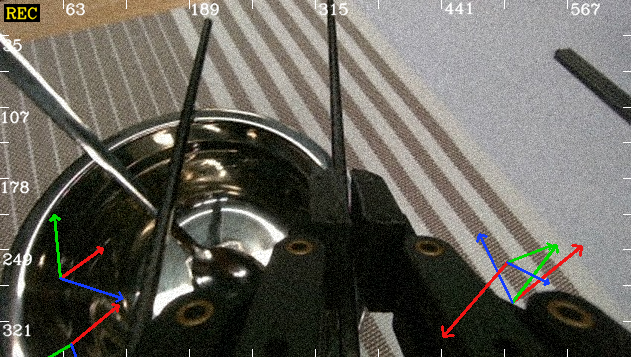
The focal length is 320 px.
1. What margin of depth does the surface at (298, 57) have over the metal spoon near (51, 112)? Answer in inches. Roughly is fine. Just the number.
5
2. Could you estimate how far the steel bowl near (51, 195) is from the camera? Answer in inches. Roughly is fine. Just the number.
5
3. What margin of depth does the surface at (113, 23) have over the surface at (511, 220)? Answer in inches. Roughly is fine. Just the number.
2
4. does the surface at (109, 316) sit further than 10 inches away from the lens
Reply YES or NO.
NO.
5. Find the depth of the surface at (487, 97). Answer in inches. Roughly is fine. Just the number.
10
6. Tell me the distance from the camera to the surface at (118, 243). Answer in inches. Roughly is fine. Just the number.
6
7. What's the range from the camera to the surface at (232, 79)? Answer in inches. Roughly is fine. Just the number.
9
